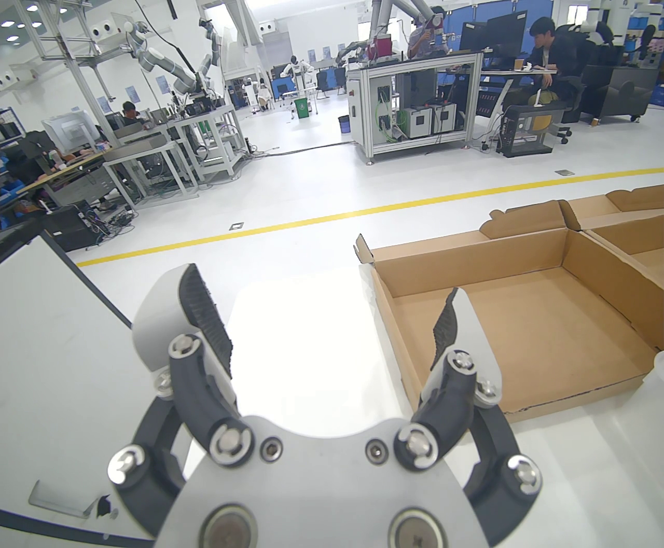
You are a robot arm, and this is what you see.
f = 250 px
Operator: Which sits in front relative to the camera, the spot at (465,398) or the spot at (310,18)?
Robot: The spot at (465,398).
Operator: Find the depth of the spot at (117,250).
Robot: 2.42 meters.
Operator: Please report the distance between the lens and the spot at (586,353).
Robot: 0.28 meters.
